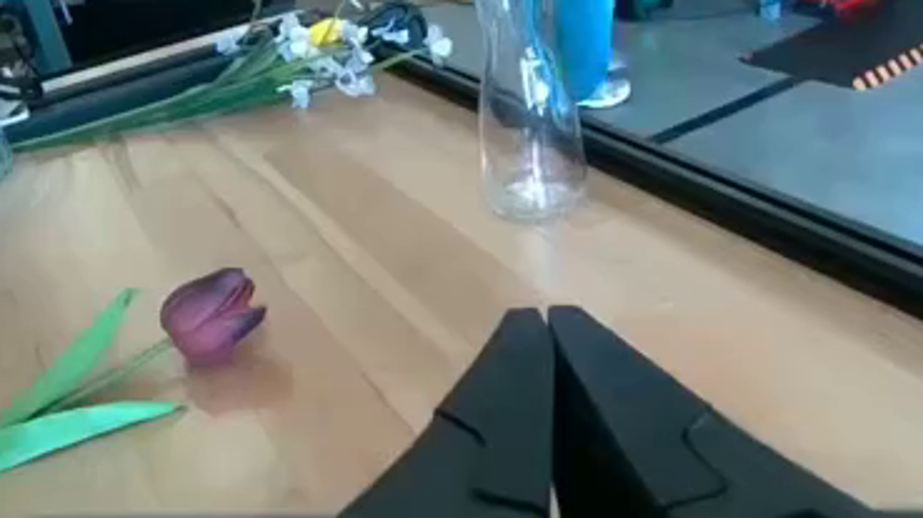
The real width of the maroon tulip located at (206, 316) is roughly 4.4 centimeters.
